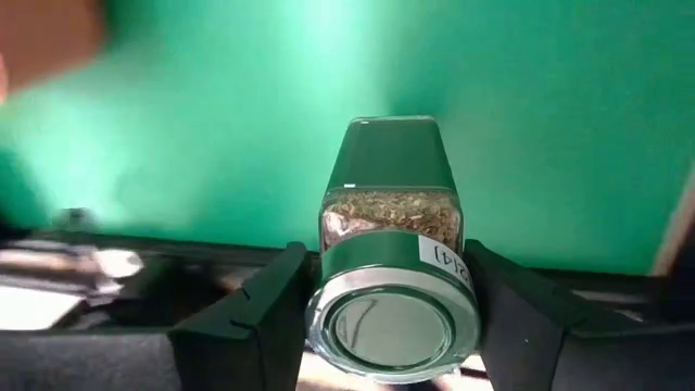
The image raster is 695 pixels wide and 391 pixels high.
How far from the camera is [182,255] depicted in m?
0.296

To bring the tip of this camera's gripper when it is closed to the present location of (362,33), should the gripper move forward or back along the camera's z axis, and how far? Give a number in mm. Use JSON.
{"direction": "forward", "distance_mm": 85}

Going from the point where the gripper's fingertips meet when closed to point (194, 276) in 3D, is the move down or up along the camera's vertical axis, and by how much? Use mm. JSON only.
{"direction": "down", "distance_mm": 47}

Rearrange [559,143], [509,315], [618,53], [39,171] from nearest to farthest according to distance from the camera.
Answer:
[509,315]
[618,53]
[559,143]
[39,171]

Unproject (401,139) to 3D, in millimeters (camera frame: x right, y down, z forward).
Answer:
(19, -22, 131)

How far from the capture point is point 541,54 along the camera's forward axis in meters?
0.184

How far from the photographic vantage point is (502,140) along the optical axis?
0.693 ft

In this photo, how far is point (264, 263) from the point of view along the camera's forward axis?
0.920 ft

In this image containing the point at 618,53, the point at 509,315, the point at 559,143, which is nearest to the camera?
the point at 509,315

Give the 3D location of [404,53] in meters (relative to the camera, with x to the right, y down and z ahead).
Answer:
(0.030, -0.081, 0.196)

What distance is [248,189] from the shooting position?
26.4 cm

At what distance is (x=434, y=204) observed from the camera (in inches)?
3.73

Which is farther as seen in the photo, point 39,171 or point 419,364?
point 39,171

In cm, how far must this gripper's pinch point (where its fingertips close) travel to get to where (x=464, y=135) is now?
13.3

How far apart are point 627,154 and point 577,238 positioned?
6.3cm

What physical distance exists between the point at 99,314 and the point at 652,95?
0.364 metres

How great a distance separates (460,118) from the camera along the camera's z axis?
0.209 meters

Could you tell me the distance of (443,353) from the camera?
8.5 cm

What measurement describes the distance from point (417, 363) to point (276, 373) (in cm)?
3.6

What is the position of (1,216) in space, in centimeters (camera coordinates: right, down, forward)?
(-33.7, 1.8, 33.7)

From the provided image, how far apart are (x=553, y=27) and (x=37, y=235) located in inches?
17.70

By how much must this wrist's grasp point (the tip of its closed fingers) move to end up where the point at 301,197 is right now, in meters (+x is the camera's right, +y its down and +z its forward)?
(-0.046, -0.020, 0.149)

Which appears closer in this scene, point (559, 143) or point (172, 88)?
point (559, 143)

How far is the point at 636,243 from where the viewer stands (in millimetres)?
229

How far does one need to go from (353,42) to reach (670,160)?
7.58 inches

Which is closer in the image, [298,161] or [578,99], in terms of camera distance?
[578,99]

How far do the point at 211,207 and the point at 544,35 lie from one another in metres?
0.251
